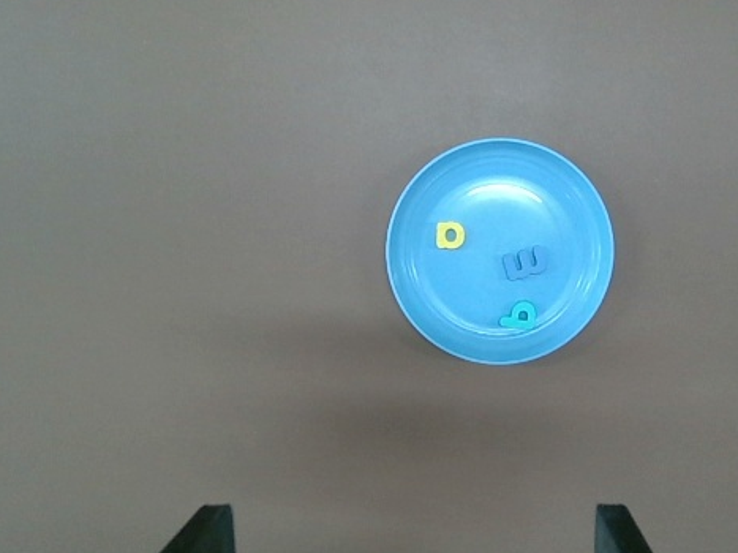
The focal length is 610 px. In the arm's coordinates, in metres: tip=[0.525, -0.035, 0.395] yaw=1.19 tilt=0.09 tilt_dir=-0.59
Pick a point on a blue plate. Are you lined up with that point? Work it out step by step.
Blue plate: at (501, 247)
Spot straight below the gripper: (451, 279)
Error right in the image ~ 0.045 m
Error up in the image ~ 0.027 m
Image right, in the arm's axes = (cos(yaw), sin(yaw)) = (cos(1.19), sin(1.19)) = (0.372, 0.928)
Image up, in the arm's axes = (-sin(yaw), cos(yaw)) = (-0.928, 0.372)
Move = error right * image right + error up * image up = 0.045 * (0.372, 0.928) + 0.027 * (-0.928, 0.372) = (-0.008, 0.052) m
Goal = tip + move = (0.525, -0.035) + (-0.008, 0.052) = (0.517, 0.017) m
Length of the move = sqrt((-0.008)**2 + 0.052**2) = 0.053 m
Lined up (within 0.02 m)? 0.053 >= 0.02, so no
